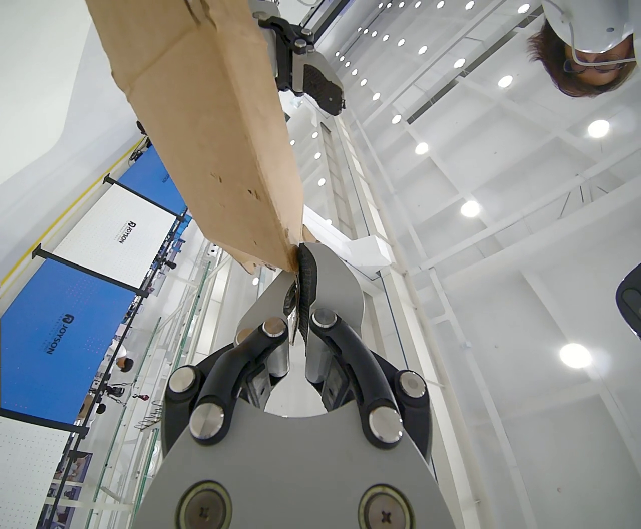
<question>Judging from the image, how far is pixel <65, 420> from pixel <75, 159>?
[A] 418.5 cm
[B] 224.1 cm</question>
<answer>B</answer>
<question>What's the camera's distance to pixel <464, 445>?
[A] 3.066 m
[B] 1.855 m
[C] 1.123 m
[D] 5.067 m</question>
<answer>A</answer>
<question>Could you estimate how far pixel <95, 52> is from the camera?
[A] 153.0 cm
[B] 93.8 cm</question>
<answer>A</answer>
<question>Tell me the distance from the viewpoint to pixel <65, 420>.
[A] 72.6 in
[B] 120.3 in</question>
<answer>A</answer>
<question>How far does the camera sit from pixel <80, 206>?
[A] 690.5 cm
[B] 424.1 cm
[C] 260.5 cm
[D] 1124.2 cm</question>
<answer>C</answer>
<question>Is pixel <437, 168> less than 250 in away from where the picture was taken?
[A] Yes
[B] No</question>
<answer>A</answer>
